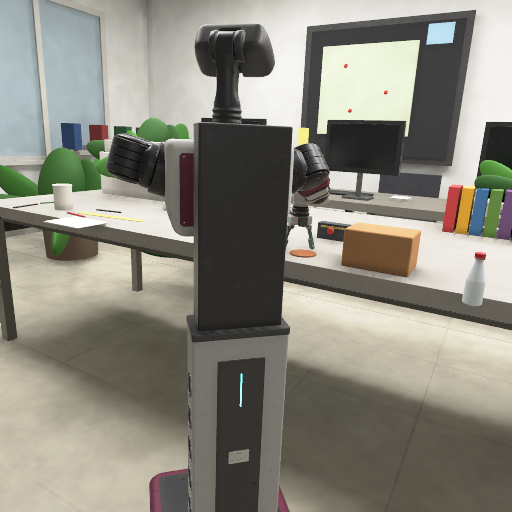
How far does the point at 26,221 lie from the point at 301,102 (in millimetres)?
4170

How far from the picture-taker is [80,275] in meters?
3.862

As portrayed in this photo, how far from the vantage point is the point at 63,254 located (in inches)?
165.14

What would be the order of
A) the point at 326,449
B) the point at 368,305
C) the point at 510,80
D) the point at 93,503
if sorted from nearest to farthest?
the point at 93,503
the point at 326,449
the point at 368,305
the point at 510,80

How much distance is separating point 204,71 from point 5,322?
227.6 cm

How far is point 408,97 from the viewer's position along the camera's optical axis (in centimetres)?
473.9

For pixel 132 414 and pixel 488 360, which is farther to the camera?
pixel 488 360

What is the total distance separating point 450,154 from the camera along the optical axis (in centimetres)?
468.5

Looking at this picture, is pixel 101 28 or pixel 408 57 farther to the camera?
pixel 101 28

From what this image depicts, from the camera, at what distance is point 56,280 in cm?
370.8

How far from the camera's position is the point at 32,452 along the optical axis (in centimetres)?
171.6

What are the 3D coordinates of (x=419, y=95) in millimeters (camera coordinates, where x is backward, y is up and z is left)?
(-4698, 1772, -1805)

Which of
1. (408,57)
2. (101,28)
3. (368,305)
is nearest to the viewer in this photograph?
(368,305)

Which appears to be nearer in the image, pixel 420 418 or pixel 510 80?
pixel 420 418

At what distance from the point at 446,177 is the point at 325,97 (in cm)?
171.9

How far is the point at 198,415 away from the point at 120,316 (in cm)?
230.2

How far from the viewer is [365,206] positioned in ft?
11.203

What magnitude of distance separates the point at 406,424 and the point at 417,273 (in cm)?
95.3

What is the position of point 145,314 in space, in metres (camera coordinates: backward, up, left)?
(-3.079, -0.423, 0.799)

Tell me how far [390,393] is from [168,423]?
3.737 ft

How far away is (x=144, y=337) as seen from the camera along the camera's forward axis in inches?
107.45

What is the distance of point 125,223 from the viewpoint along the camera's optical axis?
78.20 inches

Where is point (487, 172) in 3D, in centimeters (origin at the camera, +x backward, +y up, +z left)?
(-220.6, 43.3, -120.0)
